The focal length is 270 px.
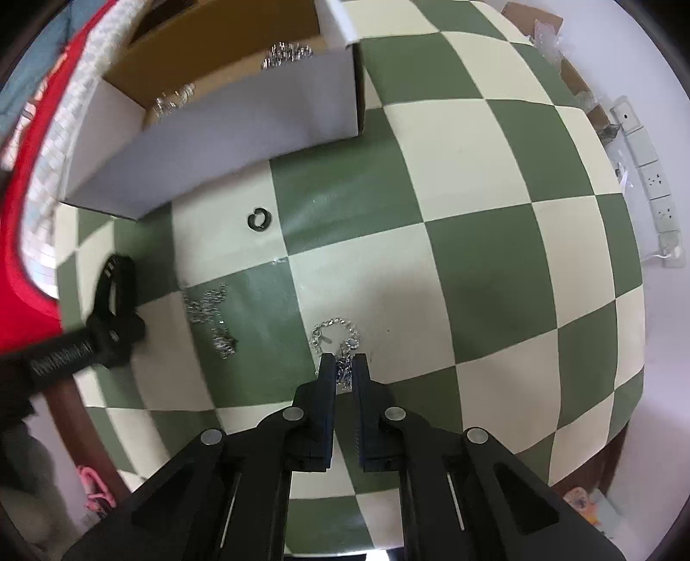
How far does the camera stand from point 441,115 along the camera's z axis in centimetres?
13.4

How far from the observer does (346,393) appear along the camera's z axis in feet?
0.47

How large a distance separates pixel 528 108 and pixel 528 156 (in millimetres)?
52

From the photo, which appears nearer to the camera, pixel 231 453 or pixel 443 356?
pixel 231 453

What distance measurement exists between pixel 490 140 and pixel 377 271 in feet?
0.38

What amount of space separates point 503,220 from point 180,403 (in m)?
0.24

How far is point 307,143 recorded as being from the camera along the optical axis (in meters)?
0.14

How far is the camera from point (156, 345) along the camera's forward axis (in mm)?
155

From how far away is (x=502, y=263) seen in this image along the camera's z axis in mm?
134

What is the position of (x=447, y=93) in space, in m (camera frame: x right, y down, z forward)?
(0.071, -0.136, 0.133)

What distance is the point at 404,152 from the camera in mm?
137

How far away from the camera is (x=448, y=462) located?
0.203 feet

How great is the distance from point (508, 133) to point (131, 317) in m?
0.29

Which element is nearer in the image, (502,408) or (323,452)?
(323,452)

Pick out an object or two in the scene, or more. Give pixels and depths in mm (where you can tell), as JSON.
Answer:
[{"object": "small dark ring", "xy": [259, 218]}, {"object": "white power strip", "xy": [651, 186]}, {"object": "silver chain bracelet", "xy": [334, 330]}, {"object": "table", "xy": [496, 268], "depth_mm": 134}]

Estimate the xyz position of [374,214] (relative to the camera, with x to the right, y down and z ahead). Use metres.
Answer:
(0.017, -0.043, 0.140)

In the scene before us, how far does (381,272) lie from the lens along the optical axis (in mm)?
141
